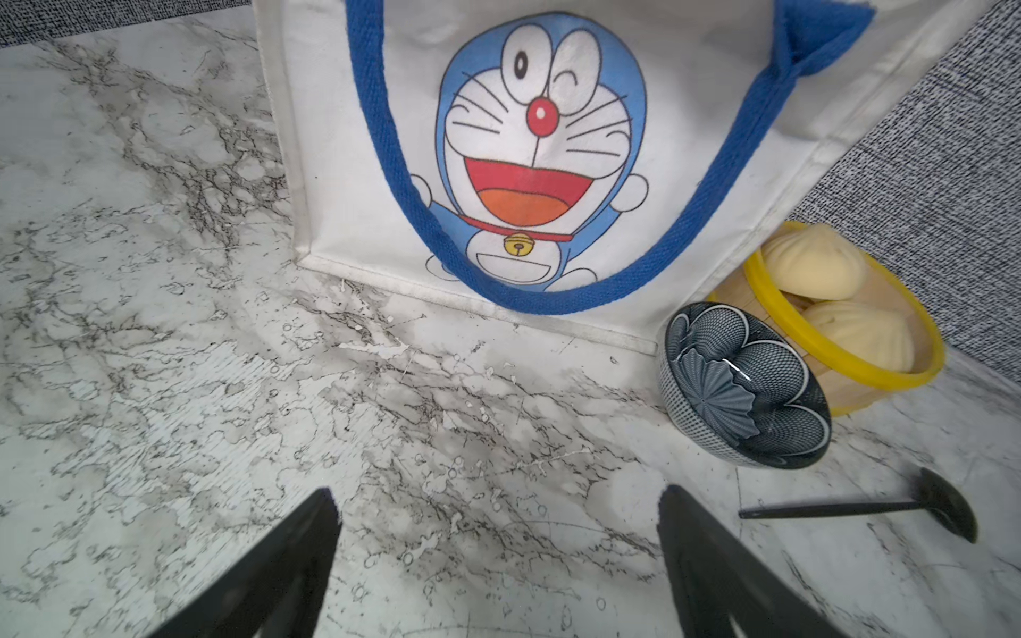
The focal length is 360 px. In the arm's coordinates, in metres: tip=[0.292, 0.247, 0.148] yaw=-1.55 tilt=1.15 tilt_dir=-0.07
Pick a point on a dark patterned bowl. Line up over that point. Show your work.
Dark patterned bowl: pixel (742, 393)
Where the gripper would land: (451, 568)
Gap right in the image ≈ 0.218 m
Gap up in the image ≈ 0.111 m
Image right, in the arm's axes = (cos(yaw), sin(yaw)) = (cos(-1.55), sin(-1.55)) = (0.021, -1.000)
Image up, in the arm's axes = (-sin(yaw), cos(yaw)) = (1.000, 0.021)
Move = gap right × image right + gap up × image up = 0.218 × (0.021, -1.000) + 0.111 × (1.000, 0.021) = (0.116, -0.216) m
Goal = tip + move = (0.292, 0.247) + (0.116, -0.216) = (0.408, 0.031) m
Distance to move = √(0.116² + (-0.216)²) = 0.245 m
Already lined up (within 0.02 m)? 0.245 ≥ 0.02, so no
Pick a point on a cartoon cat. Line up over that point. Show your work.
Cartoon cat: pixel (540, 114)
Where the gripper would land: (451, 568)
Gap right in the image ≈ 0.014 m
Gap up in the image ≈ 0.164 m
Image right, in the arm's axes = (cos(yaw), sin(yaw)) = (cos(-1.55), sin(-1.55)) = (0.021, -1.000)
Image up, in the arm's axes = (-sin(yaw), cos(yaw)) = (1.000, 0.021)
Move = gap right × image right + gap up × image up = 0.014 × (0.021, -1.000) + 0.164 × (1.000, 0.021) = (0.164, -0.011) m
Goal = tip + move = (0.292, 0.247) + (0.164, -0.011) = (0.456, 0.236) m
Distance to move = √(0.164² + (-0.011)²) = 0.164 m
Already lined up (within 0.02 m)? 0.164 ≥ 0.02, so no
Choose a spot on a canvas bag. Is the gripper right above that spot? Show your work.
Canvas bag: pixel (544, 162)
Where the gripper would land: (451, 568)
Gap right in the image ≈ 0.022 m
Gap up in the image ≈ 0.162 m
Image right, in the arm's axes = (cos(yaw), sin(yaw)) = (cos(-1.55), sin(-1.55)) = (0.021, -1.000)
Image up, in the arm's axes = (-sin(yaw), cos(yaw)) = (1.000, 0.021)
Move = gap right × image right + gap up × image up = 0.022 × (0.021, -1.000) + 0.162 × (1.000, 0.021) = (0.162, -0.019) m
Goal = tip + move = (0.292, 0.247) + (0.162, -0.019) = (0.454, 0.228) m
Distance to move = √(0.162² + (-0.019)²) = 0.163 m
Lined up (within 0.02 m)? 0.163 ≥ 0.02, so no
